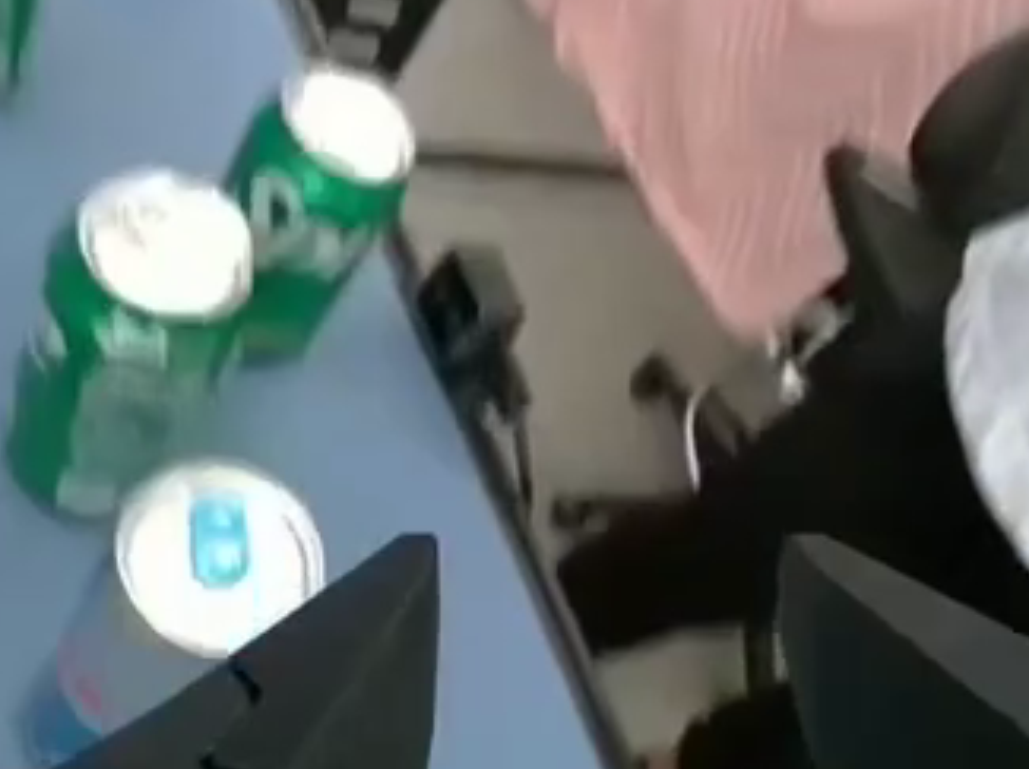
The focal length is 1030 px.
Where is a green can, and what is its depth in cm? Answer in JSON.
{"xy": [131, 349], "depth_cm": 31.1}
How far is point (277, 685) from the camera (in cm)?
7.1
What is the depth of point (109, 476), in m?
0.363
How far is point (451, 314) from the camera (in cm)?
50.5
